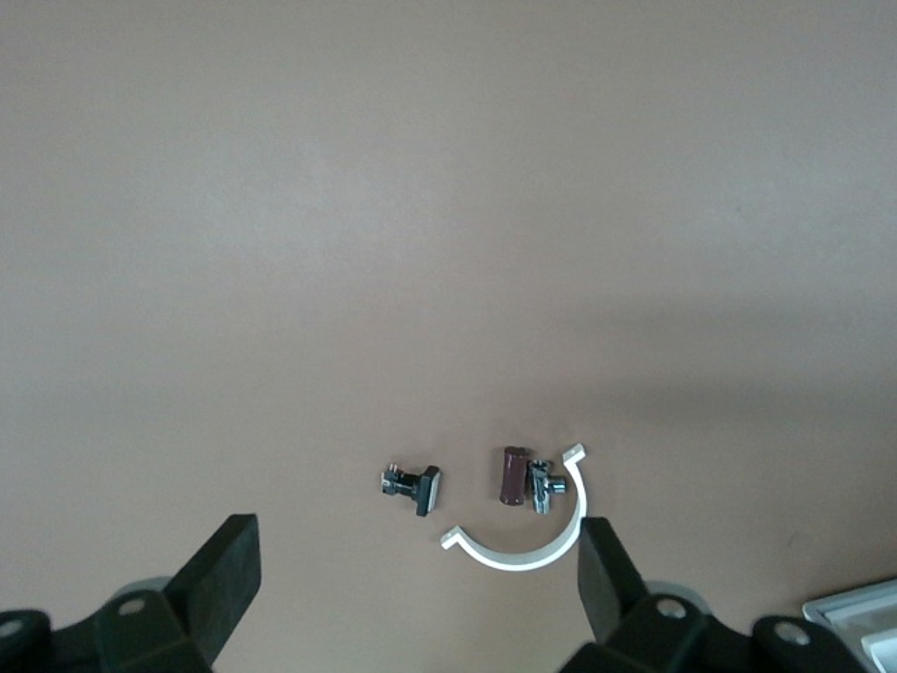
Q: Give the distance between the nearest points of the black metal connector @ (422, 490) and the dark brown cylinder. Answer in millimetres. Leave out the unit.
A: 69
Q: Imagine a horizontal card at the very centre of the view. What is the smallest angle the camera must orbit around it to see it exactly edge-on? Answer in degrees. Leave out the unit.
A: 81
